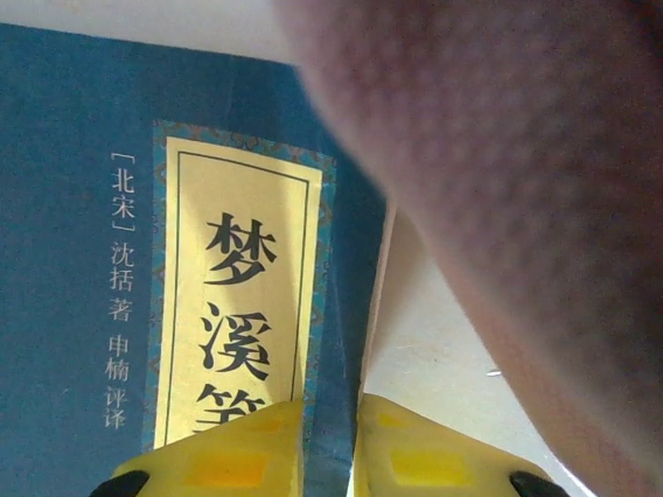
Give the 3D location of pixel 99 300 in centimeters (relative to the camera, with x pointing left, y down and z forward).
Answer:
(5.0, 1.1, 9.7)

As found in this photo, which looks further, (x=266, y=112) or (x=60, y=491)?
(x=60, y=491)

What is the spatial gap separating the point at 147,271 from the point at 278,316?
29 millimetres

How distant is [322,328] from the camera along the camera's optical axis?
9.1cm

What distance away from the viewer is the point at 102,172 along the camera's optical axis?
8.8 cm

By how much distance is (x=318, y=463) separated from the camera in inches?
3.93

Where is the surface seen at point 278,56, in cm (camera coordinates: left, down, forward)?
(0.9, -3.3, 7.9)

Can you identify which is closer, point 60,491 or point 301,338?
point 301,338

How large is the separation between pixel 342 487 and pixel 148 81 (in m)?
0.094

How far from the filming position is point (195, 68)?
0.270 feet

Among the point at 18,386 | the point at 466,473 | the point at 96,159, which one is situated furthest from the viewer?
the point at 18,386

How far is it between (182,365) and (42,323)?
1.40 inches

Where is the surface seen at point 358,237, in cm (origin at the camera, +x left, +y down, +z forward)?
(-0.5, -0.2, 8.4)

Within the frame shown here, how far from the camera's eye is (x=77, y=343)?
102 mm

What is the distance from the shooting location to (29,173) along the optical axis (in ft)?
0.301

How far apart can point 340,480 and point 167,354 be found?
0.155 ft

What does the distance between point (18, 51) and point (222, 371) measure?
0.076 metres

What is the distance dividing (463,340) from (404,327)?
0.037ft

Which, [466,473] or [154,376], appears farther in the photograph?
[154,376]

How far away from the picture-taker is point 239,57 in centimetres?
8.1

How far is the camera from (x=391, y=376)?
0.301ft

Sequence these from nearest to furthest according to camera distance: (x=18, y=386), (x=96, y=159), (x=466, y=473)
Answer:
(x=466, y=473) → (x=96, y=159) → (x=18, y=386)

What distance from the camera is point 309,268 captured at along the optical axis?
0.287 ft
